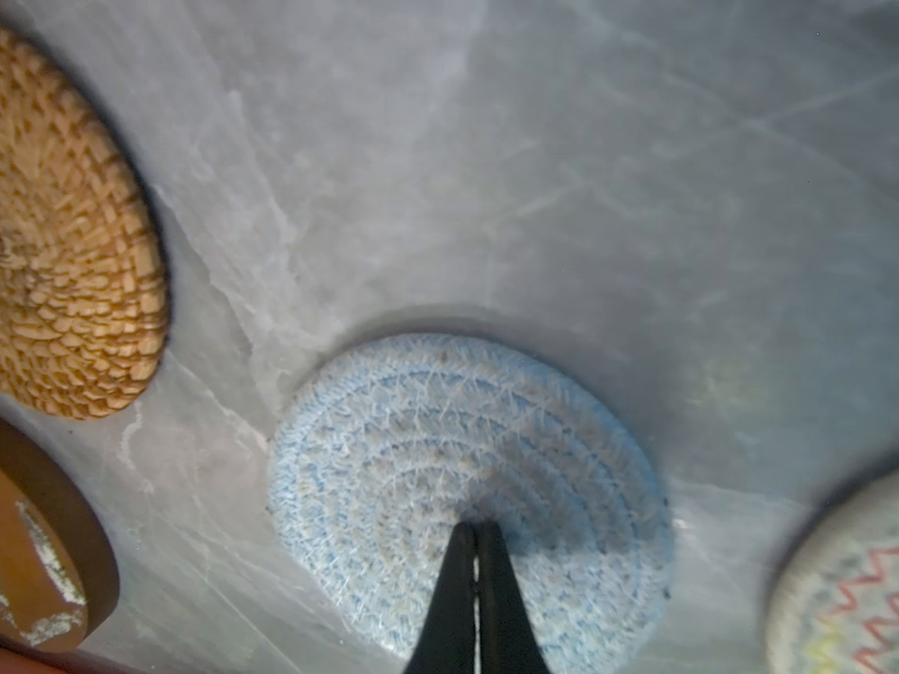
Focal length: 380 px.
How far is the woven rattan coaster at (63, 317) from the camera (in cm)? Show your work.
Real span ~ 9.6 cm
Edges: (62, 74), (62, 415)
Apparent span = 415 - 74 = 341 px
Depth = focal length * real span / apparent span = 380 * 9.6 / 341 = 10.7 cm
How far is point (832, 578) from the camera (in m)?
0.078
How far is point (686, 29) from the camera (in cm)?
6.3
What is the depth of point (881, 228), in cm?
6.5
